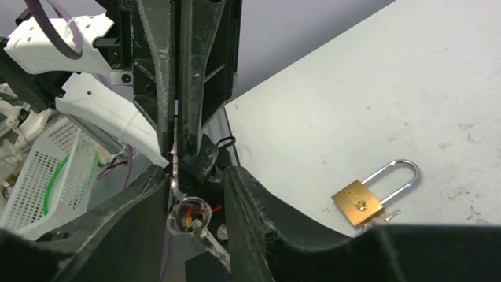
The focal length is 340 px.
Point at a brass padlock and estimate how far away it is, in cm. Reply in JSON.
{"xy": [355, 202], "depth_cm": 46.5}
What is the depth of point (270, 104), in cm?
72.1
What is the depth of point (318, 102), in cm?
64.1
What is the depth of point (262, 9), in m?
0.72
